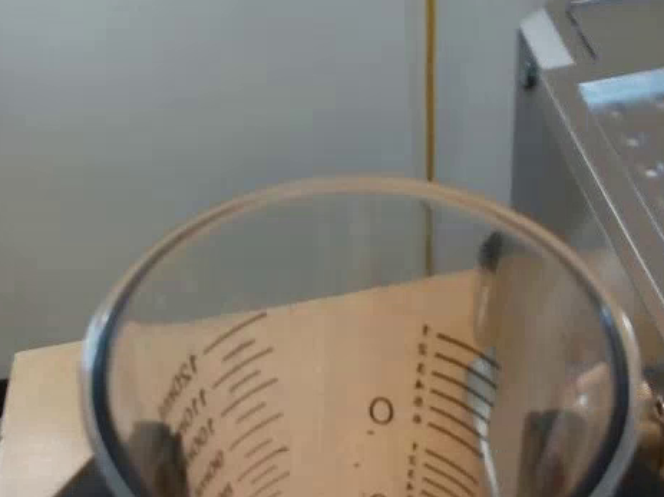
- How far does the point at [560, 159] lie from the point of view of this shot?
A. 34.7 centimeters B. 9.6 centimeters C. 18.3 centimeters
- A
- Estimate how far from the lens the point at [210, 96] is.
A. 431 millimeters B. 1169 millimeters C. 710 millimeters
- B
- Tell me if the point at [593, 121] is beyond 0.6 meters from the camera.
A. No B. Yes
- A
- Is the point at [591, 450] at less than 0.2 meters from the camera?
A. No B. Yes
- B
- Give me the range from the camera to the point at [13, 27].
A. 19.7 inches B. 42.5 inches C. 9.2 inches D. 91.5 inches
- B
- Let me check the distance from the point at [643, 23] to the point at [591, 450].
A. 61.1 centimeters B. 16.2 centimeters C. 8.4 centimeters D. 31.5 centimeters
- D
